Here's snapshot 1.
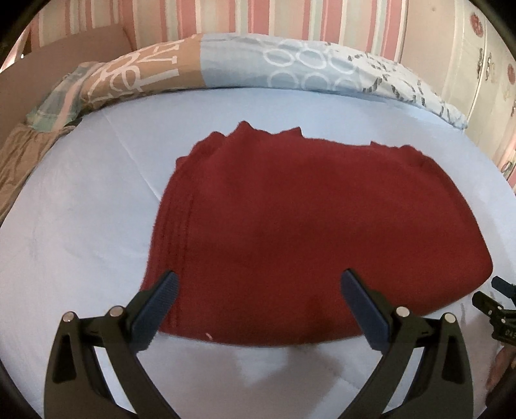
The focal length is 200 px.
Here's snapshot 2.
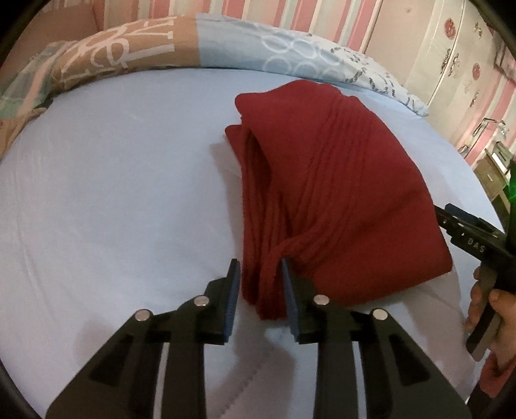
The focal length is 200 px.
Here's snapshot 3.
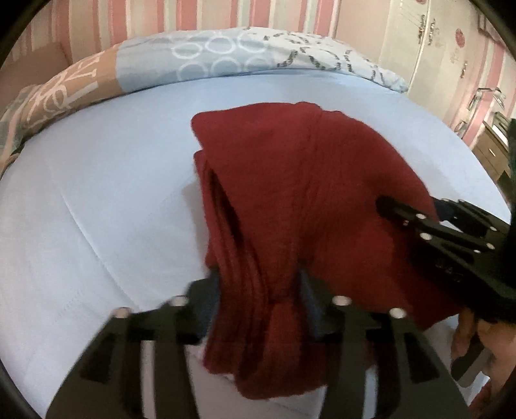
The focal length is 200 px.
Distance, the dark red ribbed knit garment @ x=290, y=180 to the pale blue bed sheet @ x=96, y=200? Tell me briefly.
Roughly 0.229 m in a straight line.
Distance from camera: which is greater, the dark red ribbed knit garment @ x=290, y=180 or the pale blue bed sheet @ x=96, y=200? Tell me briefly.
The pale blue bed sheet.
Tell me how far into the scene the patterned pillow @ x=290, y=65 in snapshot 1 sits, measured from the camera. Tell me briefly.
The depth is 0.458 m.
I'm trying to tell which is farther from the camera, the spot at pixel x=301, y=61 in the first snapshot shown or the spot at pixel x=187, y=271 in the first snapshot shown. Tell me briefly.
The spot at pixel x=301, y=61 in the first snapshot shown, I'd say.
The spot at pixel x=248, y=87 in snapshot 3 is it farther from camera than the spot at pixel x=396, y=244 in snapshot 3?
yes
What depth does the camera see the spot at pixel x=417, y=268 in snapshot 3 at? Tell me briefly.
0.106 m.
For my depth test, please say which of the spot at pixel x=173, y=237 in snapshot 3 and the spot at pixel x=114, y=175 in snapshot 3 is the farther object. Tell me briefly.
the spot at pixel x=114, y=175 in snapshot 3
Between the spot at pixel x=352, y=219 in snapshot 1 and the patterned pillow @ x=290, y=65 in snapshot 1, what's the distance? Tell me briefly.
That's roughly 0.520 m.
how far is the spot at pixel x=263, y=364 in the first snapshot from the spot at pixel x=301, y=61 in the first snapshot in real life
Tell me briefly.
Close to 0.661 m.
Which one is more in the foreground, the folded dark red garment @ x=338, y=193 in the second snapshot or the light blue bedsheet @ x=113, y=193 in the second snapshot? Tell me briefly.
Pretty sure it's the folded dark red garment.
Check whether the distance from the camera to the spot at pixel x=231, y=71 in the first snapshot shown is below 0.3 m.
no
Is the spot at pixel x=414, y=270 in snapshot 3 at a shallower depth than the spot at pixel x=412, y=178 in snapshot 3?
yes
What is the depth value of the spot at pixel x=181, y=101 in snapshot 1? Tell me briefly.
Estimated at 0.444 m.
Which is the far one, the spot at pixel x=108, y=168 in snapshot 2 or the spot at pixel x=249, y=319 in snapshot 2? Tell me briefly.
The spot at pixel x=108, y=168 in snapshot 2 sits farther back.
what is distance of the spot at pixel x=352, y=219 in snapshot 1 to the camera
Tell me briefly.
Approximately 0.171 m.
